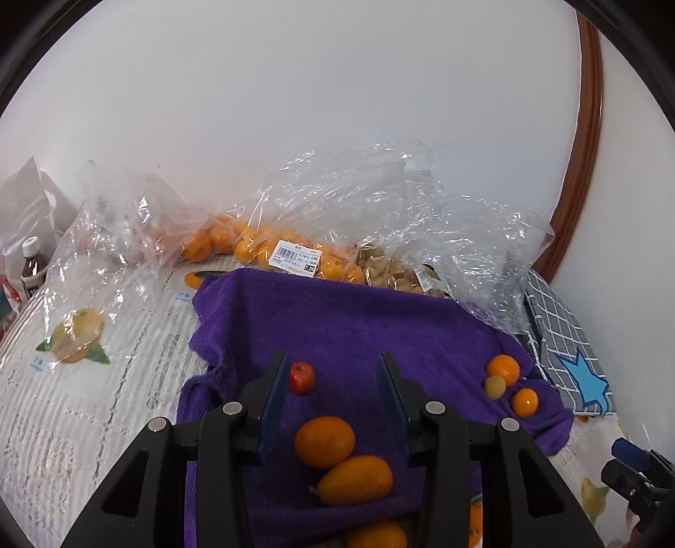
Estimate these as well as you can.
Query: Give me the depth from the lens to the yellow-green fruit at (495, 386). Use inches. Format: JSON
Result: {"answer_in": 8.3}
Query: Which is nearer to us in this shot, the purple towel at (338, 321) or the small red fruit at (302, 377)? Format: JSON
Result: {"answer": "small red fruit"}
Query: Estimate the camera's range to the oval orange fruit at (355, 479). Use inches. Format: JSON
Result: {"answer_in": 4.3}
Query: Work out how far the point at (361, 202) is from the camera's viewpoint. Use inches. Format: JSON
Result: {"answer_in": 13.8}
